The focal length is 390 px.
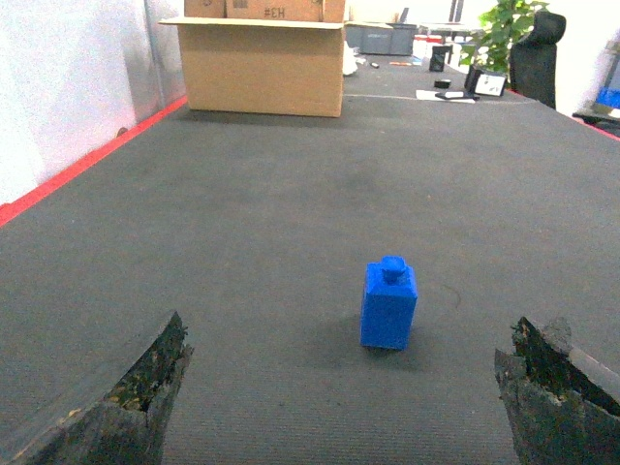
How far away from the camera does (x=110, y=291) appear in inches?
17.77

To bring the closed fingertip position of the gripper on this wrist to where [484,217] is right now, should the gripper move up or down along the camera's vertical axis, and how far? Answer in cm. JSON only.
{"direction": "up", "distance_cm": 6.3}

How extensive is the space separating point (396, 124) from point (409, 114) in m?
0.137

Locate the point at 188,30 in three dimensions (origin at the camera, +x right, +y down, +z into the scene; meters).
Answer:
(-0.354, -0.581, 1.066)

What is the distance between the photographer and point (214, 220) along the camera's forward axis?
603 millimetres

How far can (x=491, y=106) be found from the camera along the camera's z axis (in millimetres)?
1425

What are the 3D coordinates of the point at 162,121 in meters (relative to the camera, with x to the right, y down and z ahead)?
(-0.431, -0.335, 1.082)

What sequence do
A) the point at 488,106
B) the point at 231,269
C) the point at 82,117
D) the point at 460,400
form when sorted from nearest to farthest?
the point at 460,400
the point at 231,269
the point at 82,117
the point at 488,106

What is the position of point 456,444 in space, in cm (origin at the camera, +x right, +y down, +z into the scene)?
(11.1, 16.2, 31.2)

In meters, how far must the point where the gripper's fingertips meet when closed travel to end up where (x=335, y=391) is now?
0.267

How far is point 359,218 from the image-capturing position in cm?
62.0

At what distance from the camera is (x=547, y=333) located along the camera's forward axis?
0.086m

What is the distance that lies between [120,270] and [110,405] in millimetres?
462

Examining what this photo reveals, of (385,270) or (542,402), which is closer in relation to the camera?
(542,402)

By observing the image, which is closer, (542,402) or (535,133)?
(542,402)

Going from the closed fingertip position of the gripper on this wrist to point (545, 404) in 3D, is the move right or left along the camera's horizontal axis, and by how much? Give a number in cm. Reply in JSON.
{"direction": "right", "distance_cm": 4.2}

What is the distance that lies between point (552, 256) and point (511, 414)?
1.730 feet

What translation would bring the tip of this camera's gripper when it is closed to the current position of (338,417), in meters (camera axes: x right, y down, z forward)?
(0.008, 0.123, 0.225)

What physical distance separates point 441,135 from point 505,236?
1.816ft

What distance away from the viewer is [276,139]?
0.971 metres

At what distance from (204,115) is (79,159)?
412 millimetres

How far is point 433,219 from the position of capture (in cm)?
62.9

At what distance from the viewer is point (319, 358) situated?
374mm

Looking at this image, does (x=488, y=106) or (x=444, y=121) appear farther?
(x=488, y=106)

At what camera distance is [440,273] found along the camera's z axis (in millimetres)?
497

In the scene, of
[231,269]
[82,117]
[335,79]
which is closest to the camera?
[231,269]

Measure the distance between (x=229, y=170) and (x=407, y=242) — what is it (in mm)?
408
